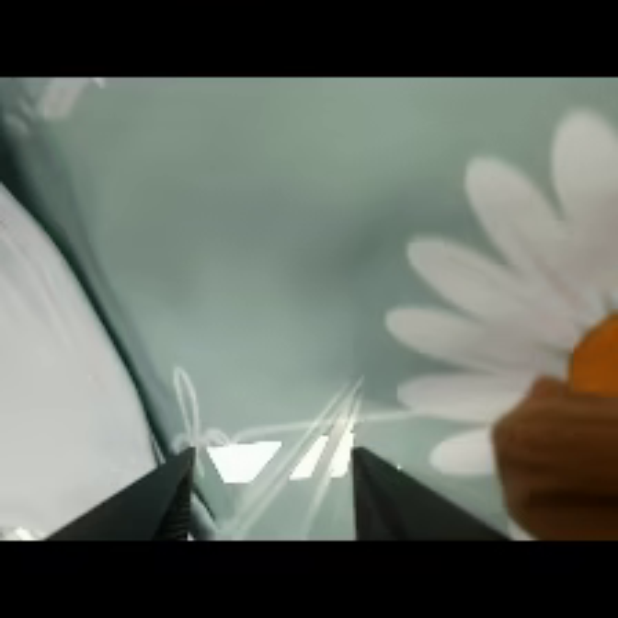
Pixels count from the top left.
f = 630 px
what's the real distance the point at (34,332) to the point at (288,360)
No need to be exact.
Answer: 12 centimeters.
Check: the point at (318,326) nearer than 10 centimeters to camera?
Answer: No.
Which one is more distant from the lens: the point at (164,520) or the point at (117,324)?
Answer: The point at (117,324).
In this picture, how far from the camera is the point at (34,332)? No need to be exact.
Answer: 26 centimeters.
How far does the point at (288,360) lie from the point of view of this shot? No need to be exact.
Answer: 20 centimeters.
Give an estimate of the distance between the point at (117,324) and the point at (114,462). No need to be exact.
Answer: 8 centimeters.
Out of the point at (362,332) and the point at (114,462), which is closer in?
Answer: The point at (362,332).
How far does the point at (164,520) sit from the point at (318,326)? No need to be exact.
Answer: 7 centimeters.
